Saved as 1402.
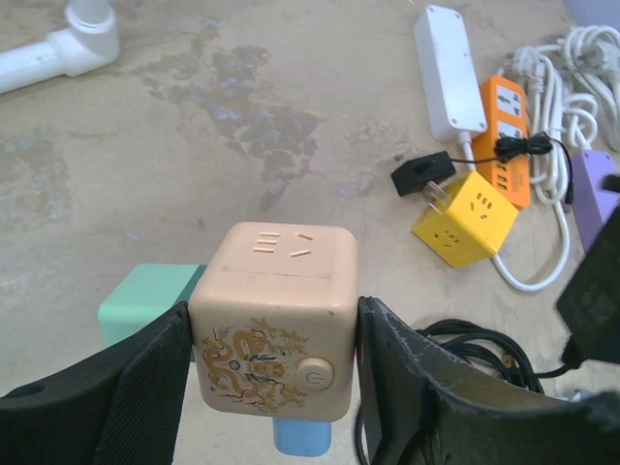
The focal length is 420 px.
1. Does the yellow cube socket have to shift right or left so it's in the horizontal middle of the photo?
Left.
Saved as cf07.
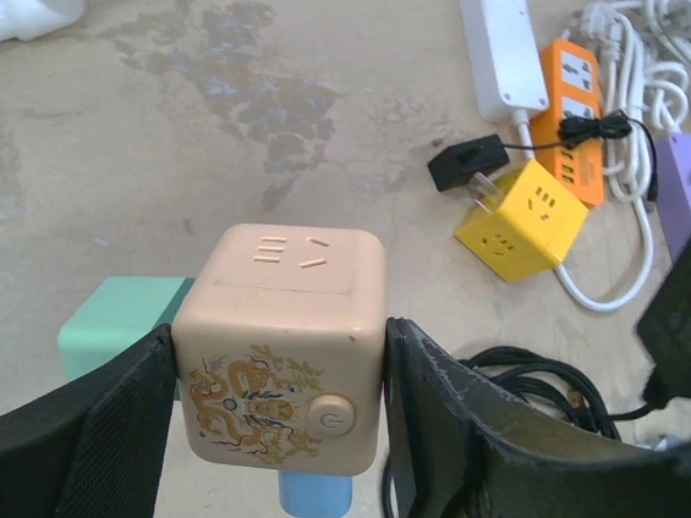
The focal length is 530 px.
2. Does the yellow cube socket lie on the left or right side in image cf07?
Right.
